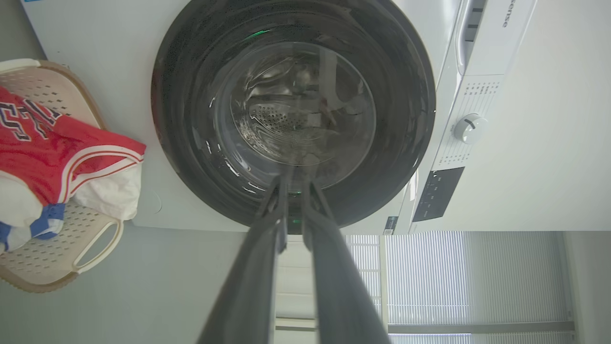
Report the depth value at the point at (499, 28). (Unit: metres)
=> 0.359 m
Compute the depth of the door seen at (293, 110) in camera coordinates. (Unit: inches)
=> 19.3 in
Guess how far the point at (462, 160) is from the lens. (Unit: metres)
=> 0.502 m
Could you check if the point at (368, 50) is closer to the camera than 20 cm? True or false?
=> false
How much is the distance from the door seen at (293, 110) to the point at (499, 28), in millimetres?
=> 376 mm
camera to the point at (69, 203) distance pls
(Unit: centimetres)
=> 45.0 cm
